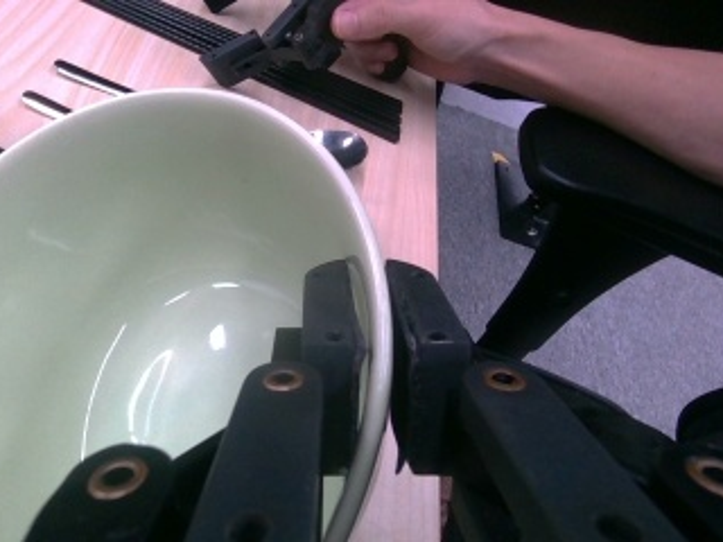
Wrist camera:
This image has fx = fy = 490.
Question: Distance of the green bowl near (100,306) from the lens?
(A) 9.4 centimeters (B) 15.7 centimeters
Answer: B

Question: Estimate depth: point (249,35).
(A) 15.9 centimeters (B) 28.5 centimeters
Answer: B

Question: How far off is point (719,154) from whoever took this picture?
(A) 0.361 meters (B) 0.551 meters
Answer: A

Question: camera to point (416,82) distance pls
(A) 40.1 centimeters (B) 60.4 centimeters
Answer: A

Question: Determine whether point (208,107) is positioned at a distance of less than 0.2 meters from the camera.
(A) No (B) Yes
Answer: B

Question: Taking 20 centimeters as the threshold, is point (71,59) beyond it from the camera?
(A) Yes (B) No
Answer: A

